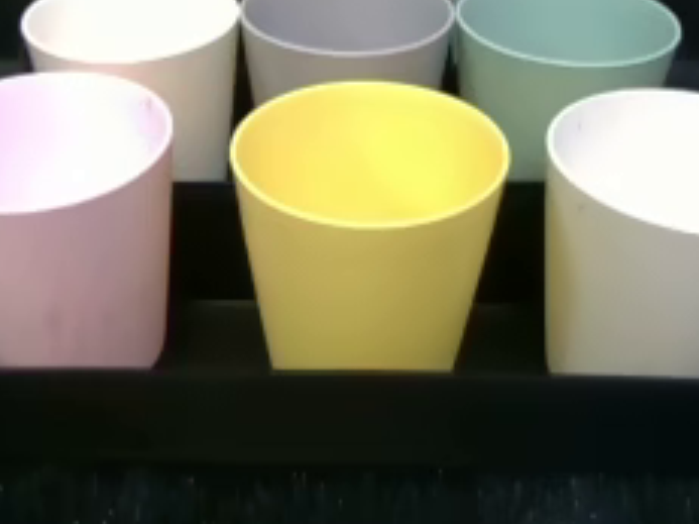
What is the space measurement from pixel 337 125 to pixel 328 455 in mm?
99

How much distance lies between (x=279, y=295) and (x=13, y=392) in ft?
0.256

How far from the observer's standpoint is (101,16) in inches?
14.68

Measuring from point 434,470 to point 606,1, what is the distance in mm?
195

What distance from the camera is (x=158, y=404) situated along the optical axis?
27.5 cm

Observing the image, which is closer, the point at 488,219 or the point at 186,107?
the point at 488,219

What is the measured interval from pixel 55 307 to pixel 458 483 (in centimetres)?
12.6

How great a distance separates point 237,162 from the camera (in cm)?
26.6

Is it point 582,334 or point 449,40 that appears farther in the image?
point 449,40

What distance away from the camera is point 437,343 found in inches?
11.08

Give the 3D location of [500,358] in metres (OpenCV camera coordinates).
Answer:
(0.050, 0.032, 0.332)

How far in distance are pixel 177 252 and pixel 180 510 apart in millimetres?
99

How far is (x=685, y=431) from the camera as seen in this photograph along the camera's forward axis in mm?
286

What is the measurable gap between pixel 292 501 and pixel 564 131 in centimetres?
13.4

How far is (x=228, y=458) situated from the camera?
11.47 inches

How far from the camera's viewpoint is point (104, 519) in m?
0.280

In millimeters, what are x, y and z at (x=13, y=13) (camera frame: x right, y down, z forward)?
(-175, -130, 498)

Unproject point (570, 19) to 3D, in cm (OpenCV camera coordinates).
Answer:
(8.7, -9.6, 38.5)

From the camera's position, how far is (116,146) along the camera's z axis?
296 mm

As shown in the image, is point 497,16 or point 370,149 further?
point 497,16

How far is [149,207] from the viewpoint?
27.2 cm
